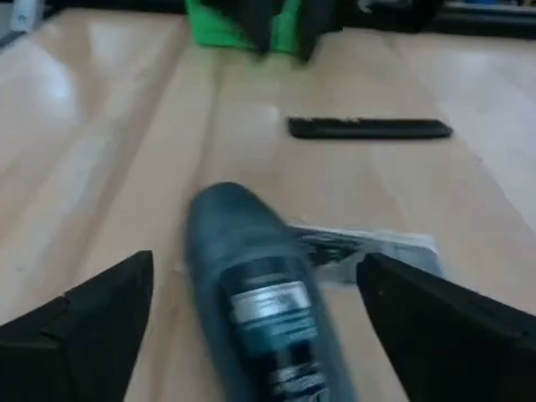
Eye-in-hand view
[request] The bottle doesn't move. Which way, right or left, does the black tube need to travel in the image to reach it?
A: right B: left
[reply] B
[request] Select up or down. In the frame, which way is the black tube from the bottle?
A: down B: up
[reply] B
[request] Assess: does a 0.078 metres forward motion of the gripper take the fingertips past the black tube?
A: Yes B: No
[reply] B
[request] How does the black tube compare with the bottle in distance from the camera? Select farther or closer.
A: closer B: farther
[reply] B
